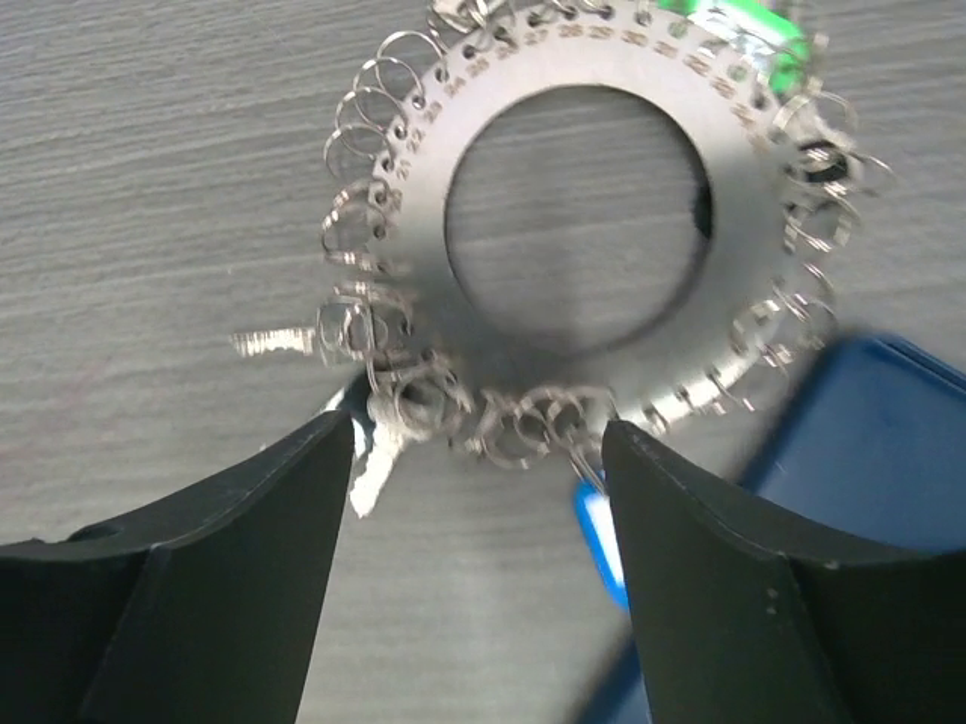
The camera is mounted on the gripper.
**The green tag near (743,30) would end up on which side, left or right, if the picture were turned through 180°?**
left

**For someone behind the camera facing the same way, is the green tag near (743,30) on their left-hand side?**
no

**Were the photo printed and hung upside down on a wall, which of the blue plastic tag near (599,531) or the green tag near (743,30) would be seen nearer the floor?**
the green tag

